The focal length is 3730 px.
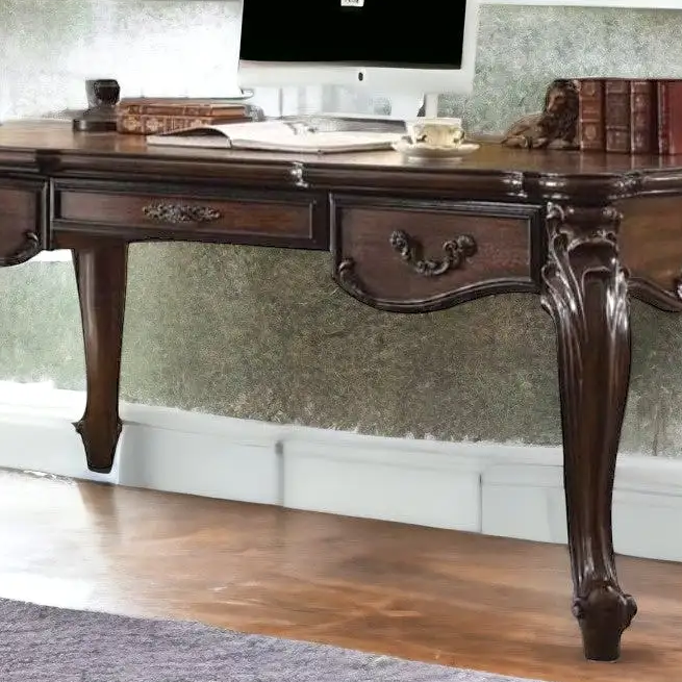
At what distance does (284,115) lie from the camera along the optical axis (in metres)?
6.75

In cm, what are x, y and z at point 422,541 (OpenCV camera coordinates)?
(14, 35, 645)

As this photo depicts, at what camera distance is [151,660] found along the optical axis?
5061mm

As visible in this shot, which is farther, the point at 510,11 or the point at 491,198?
the point at 510,11

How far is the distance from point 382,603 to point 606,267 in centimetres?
86

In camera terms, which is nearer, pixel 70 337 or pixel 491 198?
pixel 491 198

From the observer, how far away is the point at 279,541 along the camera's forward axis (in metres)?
6.44

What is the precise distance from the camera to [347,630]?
5.46 metres

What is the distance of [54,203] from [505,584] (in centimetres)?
96

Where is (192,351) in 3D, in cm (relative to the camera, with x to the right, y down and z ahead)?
(-28, 2, 714)

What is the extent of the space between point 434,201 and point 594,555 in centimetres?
55

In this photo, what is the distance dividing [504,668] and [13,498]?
2.07 m

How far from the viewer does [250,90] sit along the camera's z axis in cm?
686

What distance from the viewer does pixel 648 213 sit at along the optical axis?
17.3 feet

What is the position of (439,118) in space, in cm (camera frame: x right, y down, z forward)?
(16, -36, 602)

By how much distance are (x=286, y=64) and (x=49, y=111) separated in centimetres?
107

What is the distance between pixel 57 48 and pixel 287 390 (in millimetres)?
883

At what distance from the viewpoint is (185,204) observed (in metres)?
5.80

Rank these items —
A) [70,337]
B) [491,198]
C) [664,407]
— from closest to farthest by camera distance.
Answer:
[491,198] → [664,407] → [70,337]

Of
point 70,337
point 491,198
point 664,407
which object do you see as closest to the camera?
point 491,198

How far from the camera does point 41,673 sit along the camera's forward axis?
196 inches

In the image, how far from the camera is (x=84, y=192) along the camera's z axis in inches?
236

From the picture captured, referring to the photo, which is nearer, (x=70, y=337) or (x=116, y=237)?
(x=116, y=237)
